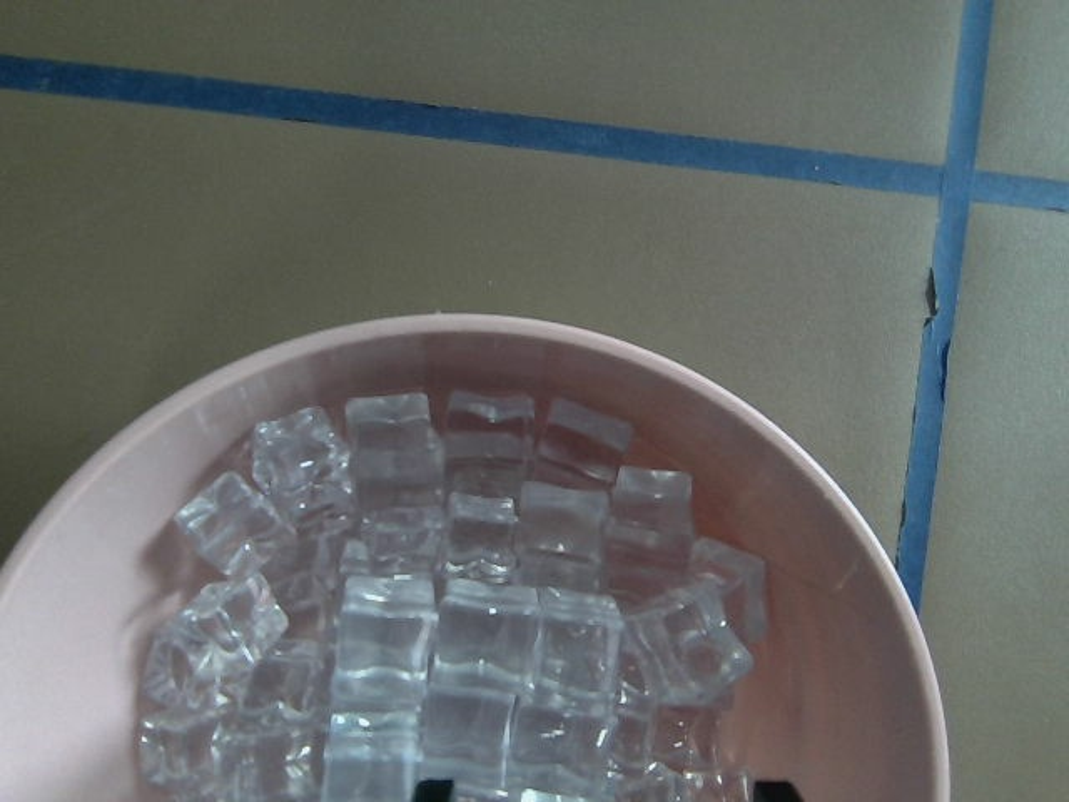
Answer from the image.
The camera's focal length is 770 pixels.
A grasp on the ice near column 236, row 530 requires a jaw opening of about twenty-one millimetres.
In camera coordinates, the ice near column 236, row 530 has a depth of one hundred ninety-two millimetres.
